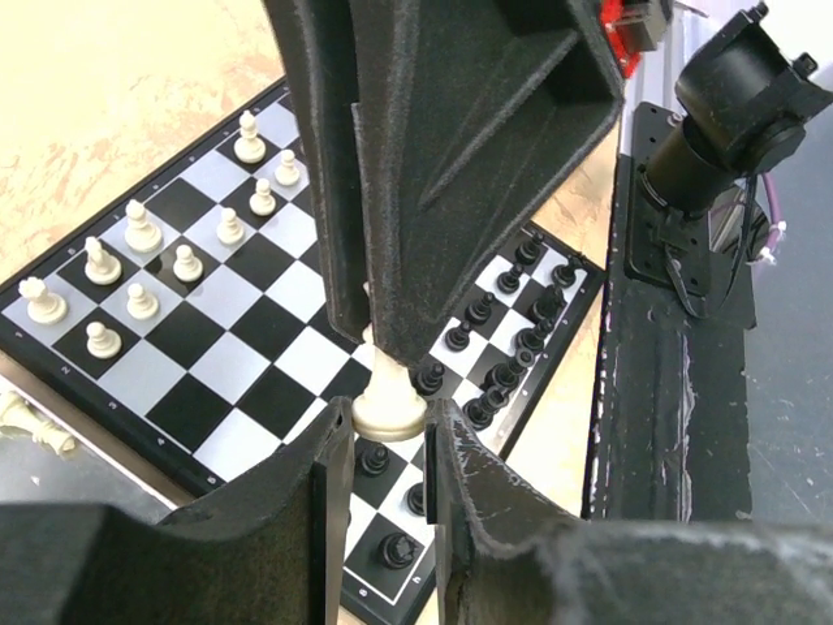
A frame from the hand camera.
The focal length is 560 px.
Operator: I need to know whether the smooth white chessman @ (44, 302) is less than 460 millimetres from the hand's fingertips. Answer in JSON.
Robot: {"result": true}
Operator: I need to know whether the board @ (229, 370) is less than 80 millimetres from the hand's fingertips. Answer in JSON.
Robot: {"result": false}
